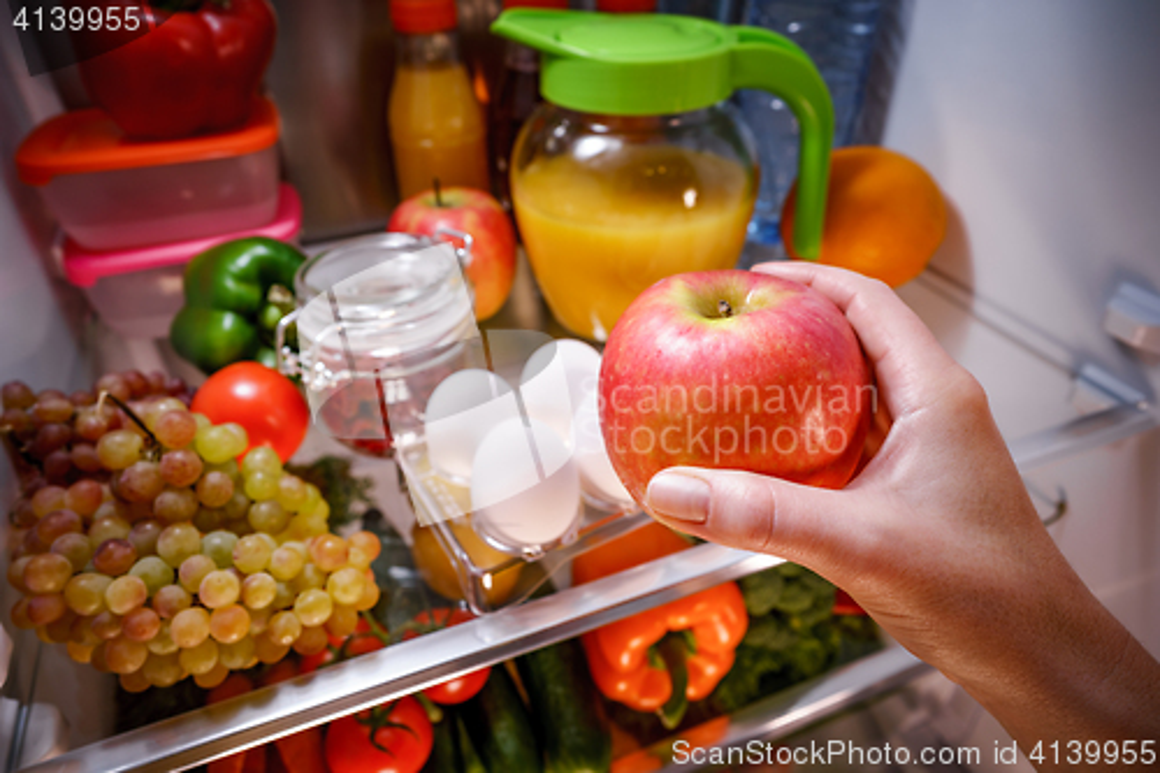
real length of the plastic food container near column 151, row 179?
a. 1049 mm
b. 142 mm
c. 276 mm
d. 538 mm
b
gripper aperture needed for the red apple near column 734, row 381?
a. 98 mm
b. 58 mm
a
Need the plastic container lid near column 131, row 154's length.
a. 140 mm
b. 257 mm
a
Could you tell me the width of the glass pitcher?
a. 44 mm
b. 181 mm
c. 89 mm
b
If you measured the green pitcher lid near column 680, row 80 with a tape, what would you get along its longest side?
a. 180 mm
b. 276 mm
a
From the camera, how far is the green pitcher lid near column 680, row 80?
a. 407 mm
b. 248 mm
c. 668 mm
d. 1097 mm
a
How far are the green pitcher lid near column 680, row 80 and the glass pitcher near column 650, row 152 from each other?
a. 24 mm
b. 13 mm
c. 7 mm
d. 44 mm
d
